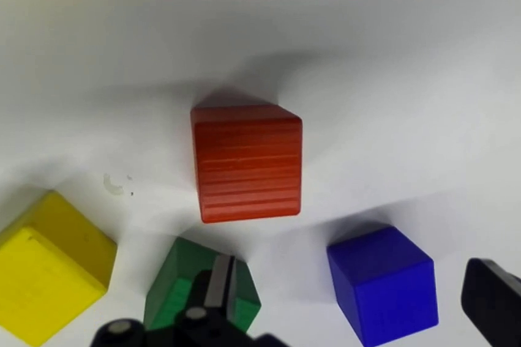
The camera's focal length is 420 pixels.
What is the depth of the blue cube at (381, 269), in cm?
25.8
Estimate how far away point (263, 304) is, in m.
0.287
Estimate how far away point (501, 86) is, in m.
0.259
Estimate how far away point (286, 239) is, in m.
0.271
